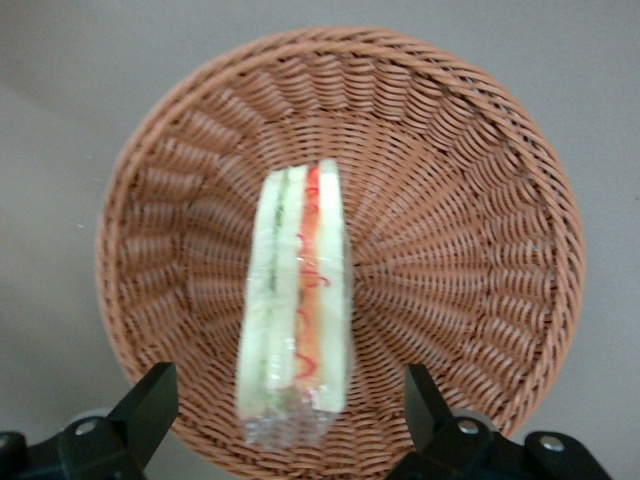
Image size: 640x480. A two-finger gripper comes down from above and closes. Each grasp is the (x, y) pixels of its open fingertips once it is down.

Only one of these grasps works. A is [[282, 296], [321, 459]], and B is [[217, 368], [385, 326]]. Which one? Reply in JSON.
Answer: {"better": "B", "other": "slips"}

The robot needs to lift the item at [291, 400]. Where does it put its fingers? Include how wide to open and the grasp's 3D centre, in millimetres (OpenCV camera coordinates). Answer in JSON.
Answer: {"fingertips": [[212, 334], [386, 330]], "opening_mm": 87, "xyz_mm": [-12, 43, 192]}

